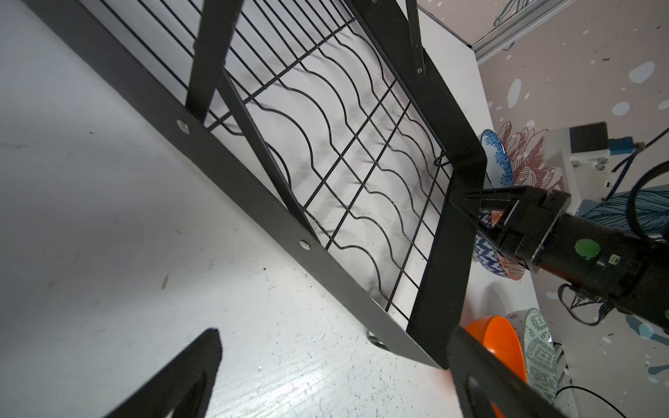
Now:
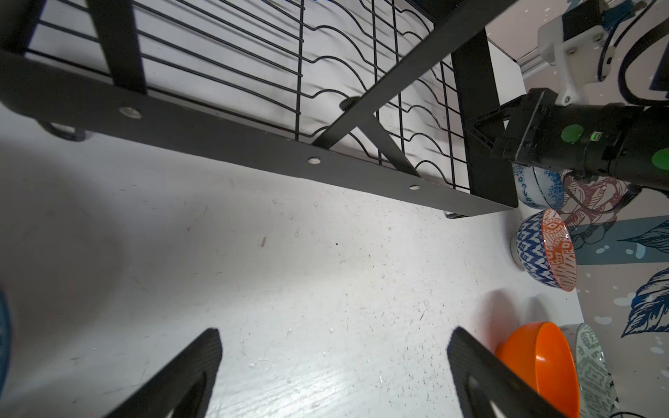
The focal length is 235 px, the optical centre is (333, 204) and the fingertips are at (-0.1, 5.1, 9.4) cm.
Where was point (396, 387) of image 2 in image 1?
[340, 411]
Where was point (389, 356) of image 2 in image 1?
[331, 380]
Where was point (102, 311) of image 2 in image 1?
out of view
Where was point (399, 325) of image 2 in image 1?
[343, 345]
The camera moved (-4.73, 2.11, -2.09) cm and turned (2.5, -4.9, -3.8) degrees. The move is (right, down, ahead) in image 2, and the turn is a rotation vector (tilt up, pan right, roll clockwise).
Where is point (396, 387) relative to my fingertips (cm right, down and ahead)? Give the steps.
Same point in image 1: (340, 411)
Lens distortion: small
With the camera's turn undone = (340, 411) rotated by (-2.5, 4.9, 3.8) degrees = (346, 431)
Shift in x = 346 − 396 = -50 px
Pixels from centre = 346 − 333 = 13 px
Depth = (focal length × move right − pixels from centre × move ahead) ÷ shift = (235 × (-4.73) − 13 × (-2.09)) ÷ (-50) = (-1111.55 − (-27.17)) ÷ (-50) = -1084.38 ÷ (-50) = 21.7 cm
Right of the camera ≈ 5.8 cm
Down from the camera ≈ 15.9 cm
Offset = (right, down, depth) − fingertips = (5.8, 15.9, 21.7) − (-0.1, 5.1, 9.4) = (5.9, 10.8, 12.3) cm
Is that point where the fingertips would close? no
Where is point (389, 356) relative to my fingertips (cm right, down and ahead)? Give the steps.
Same point in image 1: (331, 380)
Lens distortion: small
With the camera's turn undone = (331, 380) rotated by (-2.5, 4.9, 3.8) degrees = (339, 397)
Shift in x = 339 − 389 = -50 px
Pixels from centre = 339 − 333 = 6 px
Depth = (focal length × move right − pixels from centre × move ahead) ÷ shift = (235 × (-4.73) − 6 × (-2.09)) ÷ (-50) = (-1111.55 − (-12.54)) ÷ (-50) = -1099.01 ÷ (-50) = 22.0 cm
Right of the camera ≈ 5.2 cm
Down from the camera ≈ 13.3 cm
Offset = (right, down, depth) − fingertips = (5.2, 13.3, 22.0) − (-0.1, 5.1, 9.4) = (5.3, 8.2, 12.6) cm
Is that point where the fingertips would close? no
